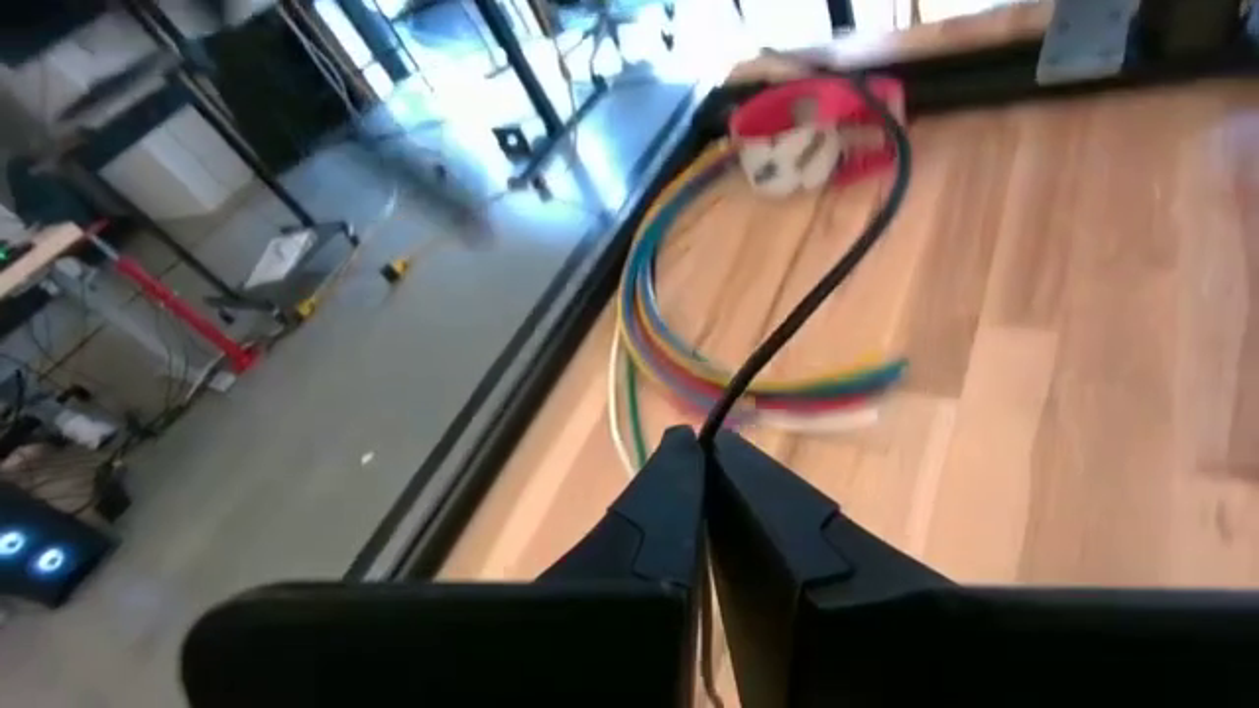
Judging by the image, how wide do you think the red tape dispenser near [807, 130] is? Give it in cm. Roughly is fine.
10 centimetres.
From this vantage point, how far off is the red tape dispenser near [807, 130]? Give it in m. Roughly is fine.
0.47 metres.
